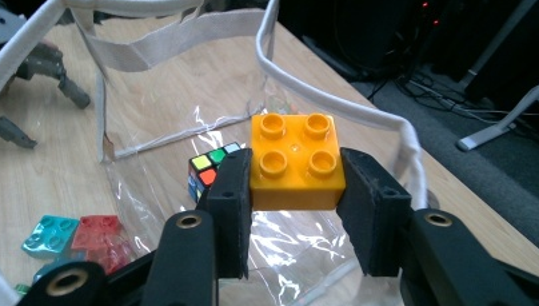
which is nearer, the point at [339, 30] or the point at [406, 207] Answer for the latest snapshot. point at [406, 207]
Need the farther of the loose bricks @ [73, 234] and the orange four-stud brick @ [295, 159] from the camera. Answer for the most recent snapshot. loose bricks
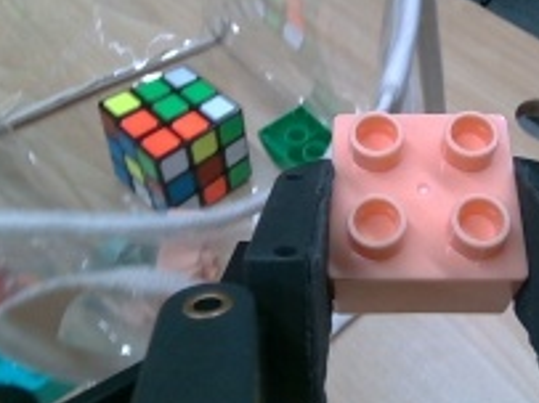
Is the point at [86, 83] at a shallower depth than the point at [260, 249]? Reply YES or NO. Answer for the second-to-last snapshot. NO
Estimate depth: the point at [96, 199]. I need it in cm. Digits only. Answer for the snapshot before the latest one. 29.9
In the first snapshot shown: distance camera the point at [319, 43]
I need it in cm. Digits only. 174.6
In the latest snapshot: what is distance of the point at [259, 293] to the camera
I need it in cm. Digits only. 7.4
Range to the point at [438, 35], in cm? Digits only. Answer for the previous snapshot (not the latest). 133.5
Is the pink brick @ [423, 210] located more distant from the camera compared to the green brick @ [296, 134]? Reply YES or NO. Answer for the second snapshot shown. NO
